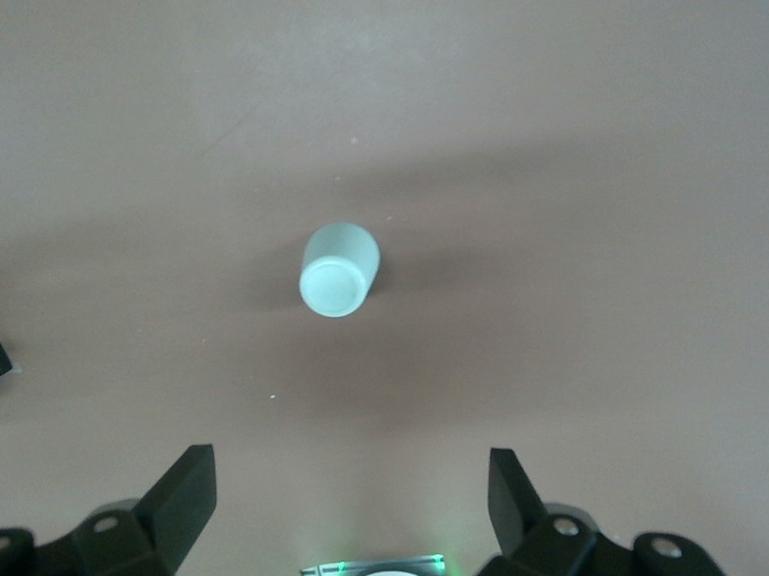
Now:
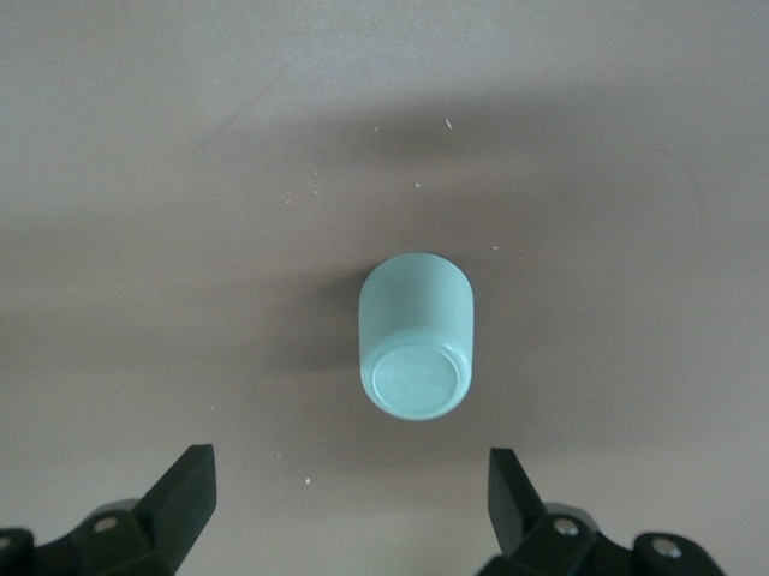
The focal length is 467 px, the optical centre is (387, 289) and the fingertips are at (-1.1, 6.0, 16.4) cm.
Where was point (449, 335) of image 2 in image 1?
[355, 262]
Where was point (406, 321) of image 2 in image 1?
[328, 252]
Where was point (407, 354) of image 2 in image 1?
[326, 270]
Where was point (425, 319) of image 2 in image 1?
[340, 252]
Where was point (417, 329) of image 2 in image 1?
[334, 256]
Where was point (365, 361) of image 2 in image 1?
[301, 277]
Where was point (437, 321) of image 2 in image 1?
[348, 253]
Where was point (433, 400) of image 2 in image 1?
[342, 301]
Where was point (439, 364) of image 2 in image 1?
[346, 278]
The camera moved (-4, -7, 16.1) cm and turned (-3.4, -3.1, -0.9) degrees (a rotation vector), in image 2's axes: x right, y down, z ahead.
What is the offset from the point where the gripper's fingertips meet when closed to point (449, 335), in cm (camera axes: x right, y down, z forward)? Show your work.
In image 1: (355, 262)
Lens distortion: small
With the camera's turn undone = (355, 262) rotated by (3.4, 3.1, 0.9) degrees = (381, 234)
Shift in y = 234 - 335 = -101 px
Pixels from centre = 234 - 289 = -55 px
Depth = (focal length * move down - pixels from centre * move ahead) / shift = (467 * (-7) - (-55) * 16.1) / (-101) = (-3269 - (-885.5)) / (-101) = -2383.5 / (-101) = 23.6 cm
Right of the camera = (x - centre x) * depth / focal length = (449 - 387) * 23.6 / 467 = 3.1 cm
Down from the camera = (y - centre y) * depth / focal length = (335 - 289) * 23.6 / 467 = 2.3 cm
From the fingertips = (right, down, depth) - fingertips = (3.1, 2.3, 23.6) - (-1.1, 6.0, 16.4) = (4.2, -3.7, 7.2) cm
Between the fingers? no
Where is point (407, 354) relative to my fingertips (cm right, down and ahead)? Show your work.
In image 1: (326, 270)
Lens distortion: small
With the camera's turn undone = (326, 270) rotated by (3.4, 3.1, 0.9) degrees = (352, 242)
Shift in y = 242 - 354 = -112 px
Pixels from centre = 242 - 289 = -47 px
Depth = (focal length * move down - pixels from centre * move ahead) / shift = (467 * (-7) - (-47) * 16.1) / (-112) = (-3269 - (-756.7)) / (-112) = -2512.3 / (-112) = 22.4 cm
Right of the camera = (x - centre x) * depth / focal length = (407 - 387) * 22.4 / 467 = 1.0 cm
Down from the camera = (y - centre y) * depth / focal length = (354 - 289) * 22.4 / 467 = 3.1 cm
From the fingertips = (right, down, depth) - fingertips = (1.0, 3.1, 22.4) - (-1.1, 6.0, 16.4) = (2.1, -2.9, 6.0) cm
Between the fingers? no
